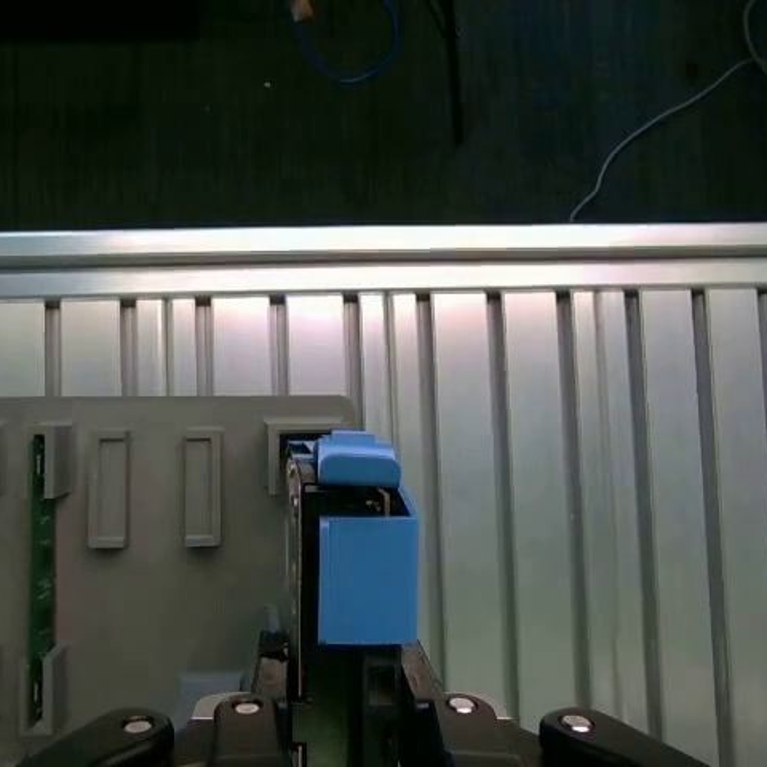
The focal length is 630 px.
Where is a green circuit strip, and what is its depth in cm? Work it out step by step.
Position in the image: (40, 542)
Edges: (40, 718), (43, 438)
Size in pixels = √((43 − 40)² + (718 − 438)²) = 280 px
Actual size ≈ 13.2 cm
Depth = focal length × actual size / size in pixels = 630 × 13.2 / 280 = 29.7 cm
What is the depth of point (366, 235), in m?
0.341
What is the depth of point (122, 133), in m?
1.141
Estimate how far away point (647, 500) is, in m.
0.347
